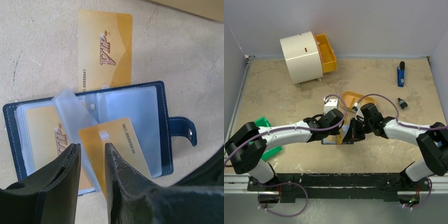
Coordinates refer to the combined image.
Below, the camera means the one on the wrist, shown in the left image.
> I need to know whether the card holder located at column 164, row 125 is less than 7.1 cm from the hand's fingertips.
nope
